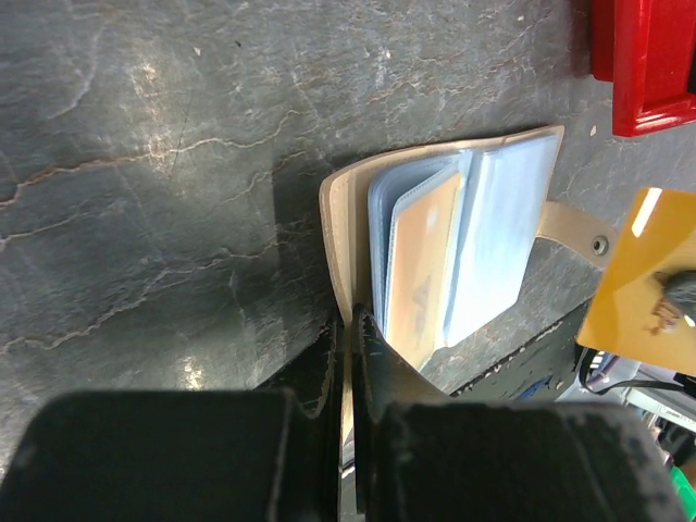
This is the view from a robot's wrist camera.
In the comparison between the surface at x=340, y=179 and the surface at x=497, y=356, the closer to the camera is the surface at x=340, y=179.
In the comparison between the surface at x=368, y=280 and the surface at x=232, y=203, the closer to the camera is the surface at x=232, y=203.
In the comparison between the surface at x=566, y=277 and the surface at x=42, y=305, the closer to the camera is the surface at x=42, y=305.
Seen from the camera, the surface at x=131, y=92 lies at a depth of 87 mm.
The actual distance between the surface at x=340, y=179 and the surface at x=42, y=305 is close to 80 mm.
